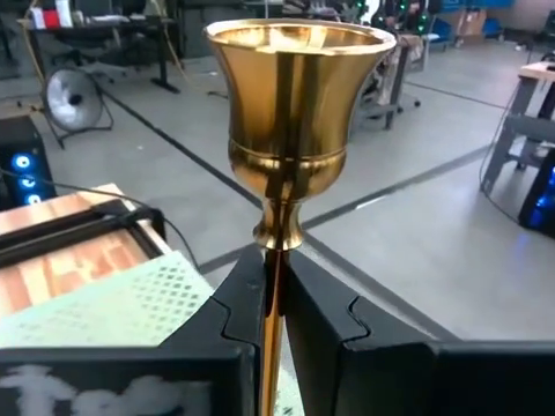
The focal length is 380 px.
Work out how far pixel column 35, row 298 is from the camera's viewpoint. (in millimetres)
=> Roughly 525 millimetres.
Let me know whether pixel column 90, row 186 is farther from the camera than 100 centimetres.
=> yes
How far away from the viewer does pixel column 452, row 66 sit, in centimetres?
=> Close to 566.6 centimetres.
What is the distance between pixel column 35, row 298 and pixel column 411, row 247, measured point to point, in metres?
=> Just about 1.910 metres.
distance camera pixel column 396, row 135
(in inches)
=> Somewhere near 137.4 inches.
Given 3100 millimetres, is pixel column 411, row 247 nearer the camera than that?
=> yes
